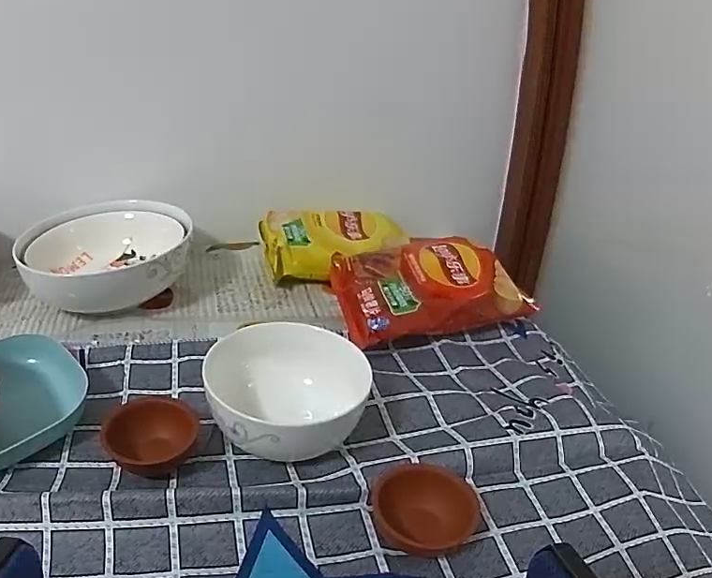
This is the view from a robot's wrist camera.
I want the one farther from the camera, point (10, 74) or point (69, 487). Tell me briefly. Point (10, 74) sits farther back.
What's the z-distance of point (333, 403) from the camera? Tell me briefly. Depth: 0.428 meters.
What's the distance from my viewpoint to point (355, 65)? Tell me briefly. About 0.669 meters.
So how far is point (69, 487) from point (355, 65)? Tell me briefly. I'd say 0.557 meters.
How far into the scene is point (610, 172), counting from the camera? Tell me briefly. Around 0.640 meters.
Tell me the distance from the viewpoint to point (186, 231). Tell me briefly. It's 0.599 meters away.
